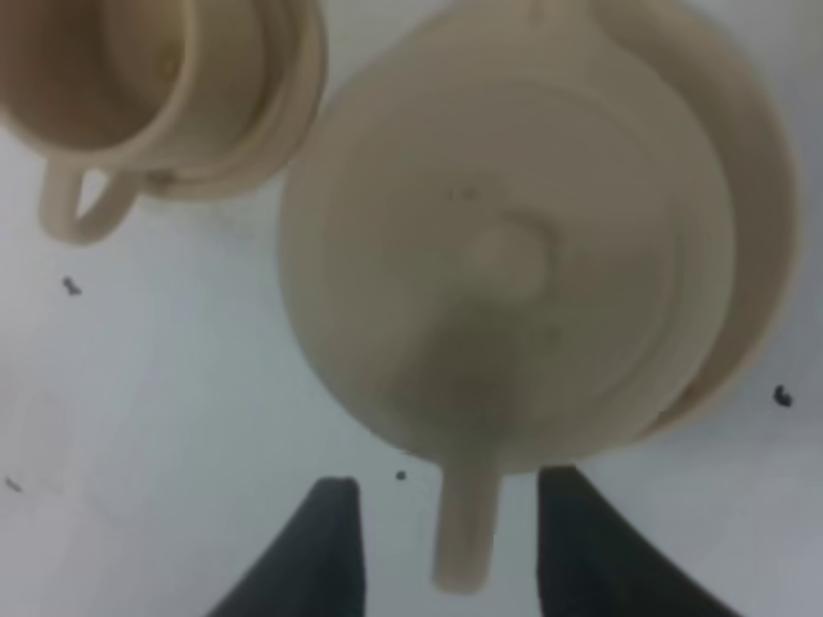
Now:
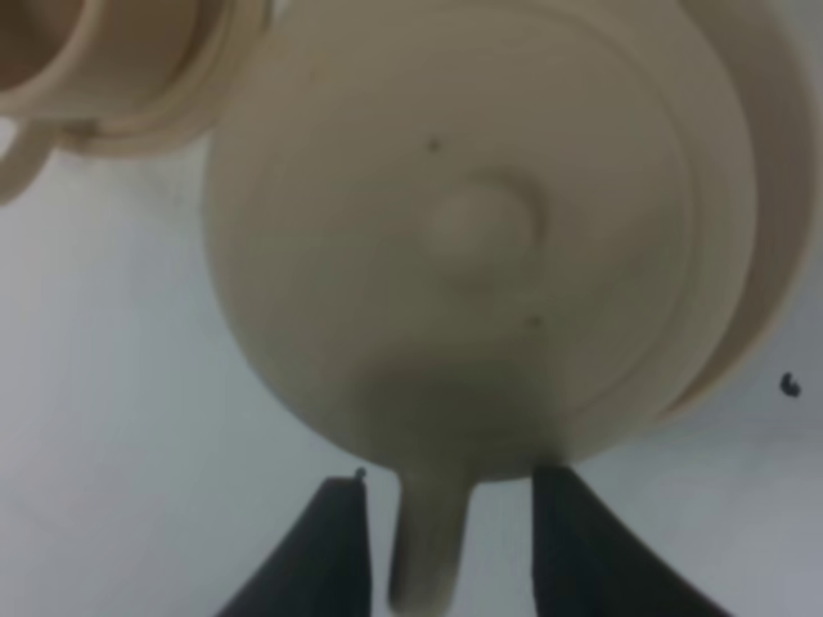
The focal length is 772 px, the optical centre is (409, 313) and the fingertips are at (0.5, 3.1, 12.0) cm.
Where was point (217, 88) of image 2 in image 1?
[280, 141]
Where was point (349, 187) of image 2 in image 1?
[398, 224]
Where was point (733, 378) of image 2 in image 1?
[733, 390]
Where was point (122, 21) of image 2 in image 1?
[208, 90]
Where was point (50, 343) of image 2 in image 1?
[128, 362]
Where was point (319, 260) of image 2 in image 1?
[373, 284]
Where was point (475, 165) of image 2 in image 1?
[499, 207]
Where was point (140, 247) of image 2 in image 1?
[211, 277]
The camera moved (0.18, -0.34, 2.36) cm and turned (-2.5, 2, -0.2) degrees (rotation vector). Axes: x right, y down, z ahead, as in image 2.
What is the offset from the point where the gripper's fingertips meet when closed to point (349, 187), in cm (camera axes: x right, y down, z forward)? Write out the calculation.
Match in image 1: (398, 224)
Lens distortion: small
With the camera's turn undone = (398, 224) rotated by (2.5, -2, 0.2) degrees = (371, 189)
Disparity in x = 371 - 349 = 22 px
Pixels from centre = 371 - 409 = -38 px
Depth = (focal length × move right - pixels from centre × move ahead) / disparity = (772 × 0.18 - (-38) × 2.36) / 22 = (138.96 - (-89.68)) / 22 = 228.64 / 22 = 10.4 cm
Right of the camera = (x - centre x) × depth / focal length = (349 - 409) × 10.4 / 772 = -0.8 cm
Down from the camera = (y - centre y) × depth / focal length = (187 - 313) × 10.4 / 772 = -1.7 cm
Offset = (right, down, depth) - fingertips = (-0.8, -1.7, 10.4) - (0.5, 3.1, 12.0) = (-1.3, -4.8, -1.6) cm
Is that point where the fingertips would close? no
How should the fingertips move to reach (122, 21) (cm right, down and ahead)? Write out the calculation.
Match in image 1: (208, 90)
Lens distortion: small
With the camera's turn undone = (208, 90) rotated by (2.5, -2, 0.2) degrees = (177, 50)
Disparity in x = 177 - 122 = 55 px
Pixels from centre = 177 - 409 = -232 px
Depth = (focal length × move right - pixels from centre × move ahead) / disparity = (772 × 0.18 - (-232) × 2.36) / 55 = (138.96 - (-547.52)) / 55 = 686.48 / 55 = 12.5 cm
Right of the camera = (x - centre x) × depth / focal length = (122 - 409) × 12.5 / 772 = -4.6 cm
Down from the camera = (y - centre y) × depth / focal length = (21 - 313) × 12.5 / 772 = -4.7 cm
Offset = (right, down, depth) - fingertips = (-4.6, -4.7, 12.5) - (0.5, 3.1, 12.0) = (-5.1, -7.8, 0.5) cm
Is that point where the fingertips would close? no
